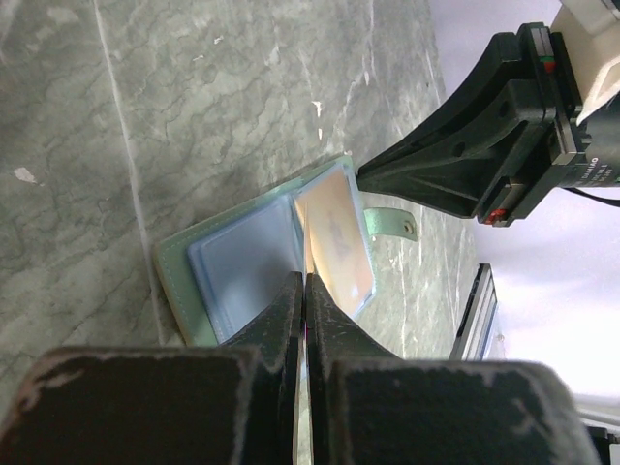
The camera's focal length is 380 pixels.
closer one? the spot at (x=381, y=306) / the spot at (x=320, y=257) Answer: The spot at (x=320, y=257)
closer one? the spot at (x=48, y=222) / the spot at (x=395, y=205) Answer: The spot at (x=48, y=222)
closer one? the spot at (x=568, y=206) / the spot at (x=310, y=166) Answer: The spot at (x=310, y=166)
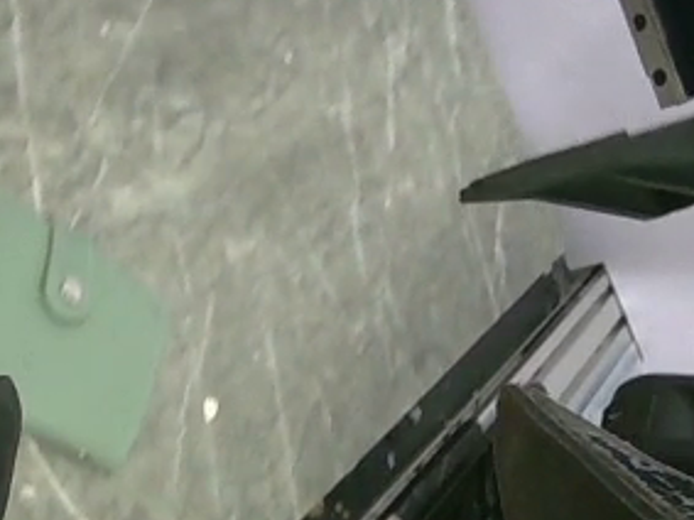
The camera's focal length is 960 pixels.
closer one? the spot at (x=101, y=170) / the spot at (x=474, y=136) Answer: The spot at (x=101, y=170)
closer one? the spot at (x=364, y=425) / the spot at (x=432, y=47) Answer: The spot at (x=364, y=425)
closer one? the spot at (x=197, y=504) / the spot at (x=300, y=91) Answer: The spot at (x=197, y=504)
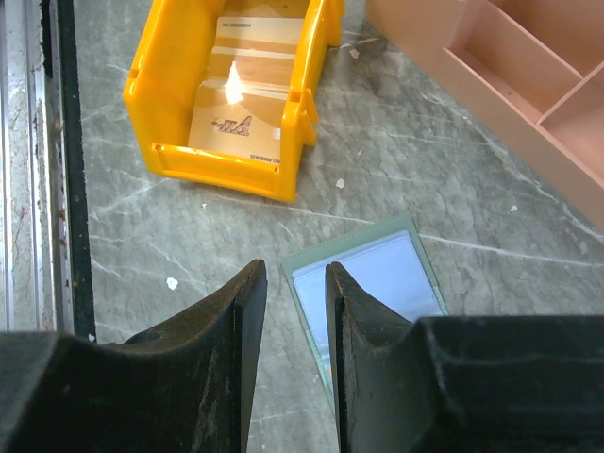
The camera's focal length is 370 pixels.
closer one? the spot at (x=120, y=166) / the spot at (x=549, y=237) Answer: The spot at (x=549, y=237)
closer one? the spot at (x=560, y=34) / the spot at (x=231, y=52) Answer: The spot at (x=560, y=34)
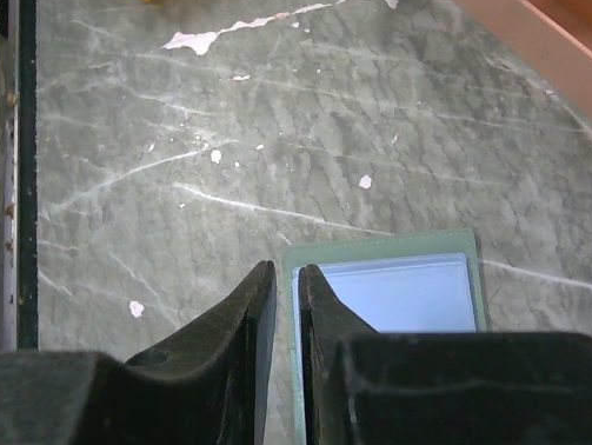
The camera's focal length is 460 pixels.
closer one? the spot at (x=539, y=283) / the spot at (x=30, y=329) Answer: The spot at (x=539, y=283)
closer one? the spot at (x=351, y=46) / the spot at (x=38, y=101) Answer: The spot at (x=351, y=46)
